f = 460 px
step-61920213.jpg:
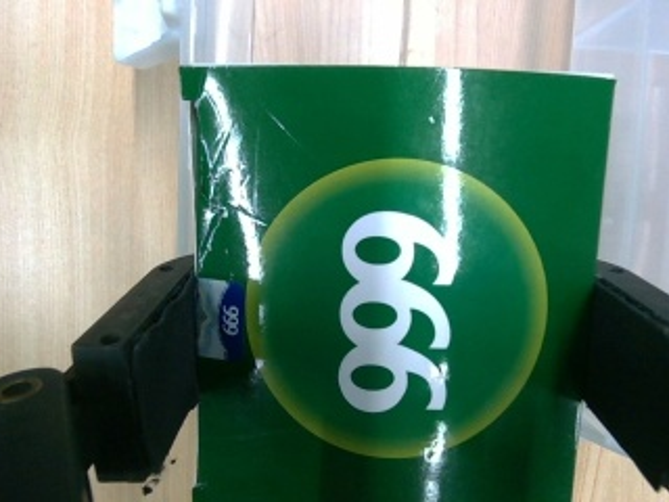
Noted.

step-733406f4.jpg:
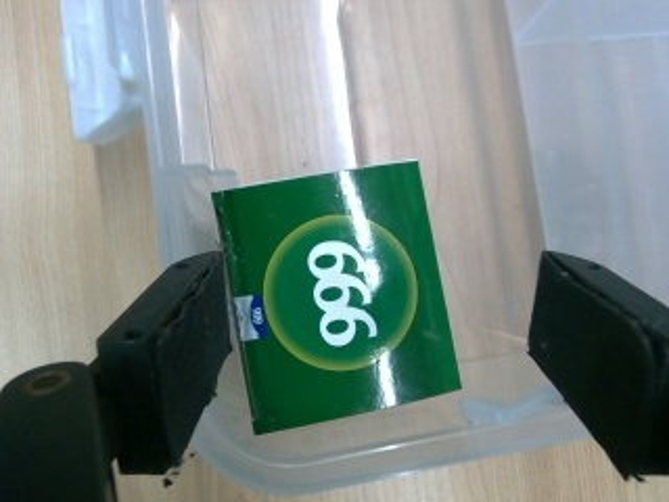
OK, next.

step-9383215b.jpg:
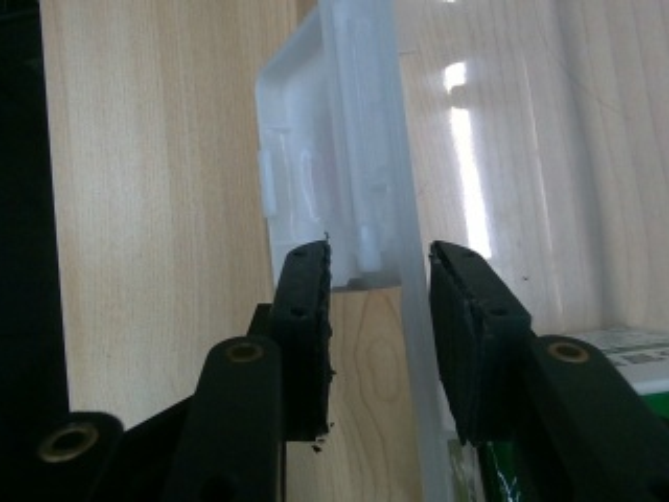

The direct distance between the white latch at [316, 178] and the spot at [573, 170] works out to 11 cm.
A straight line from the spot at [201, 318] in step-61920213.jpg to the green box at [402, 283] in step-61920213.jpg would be 4 cm long.
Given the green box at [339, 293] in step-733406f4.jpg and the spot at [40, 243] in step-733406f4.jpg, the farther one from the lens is the spot at [40, 243] in step-733406f4.jpg.
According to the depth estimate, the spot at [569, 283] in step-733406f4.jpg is 9 cm from the camera.
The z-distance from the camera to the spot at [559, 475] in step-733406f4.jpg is 25 cm.
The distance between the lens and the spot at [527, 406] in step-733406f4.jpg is 15 cm.
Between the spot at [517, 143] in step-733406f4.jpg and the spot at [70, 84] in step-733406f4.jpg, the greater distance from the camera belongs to the spot at [517, 143] in step-733406f4.jpg.
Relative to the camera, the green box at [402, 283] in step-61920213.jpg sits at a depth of 8 cm.
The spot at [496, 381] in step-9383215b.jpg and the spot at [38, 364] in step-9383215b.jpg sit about 23 cm from each other.
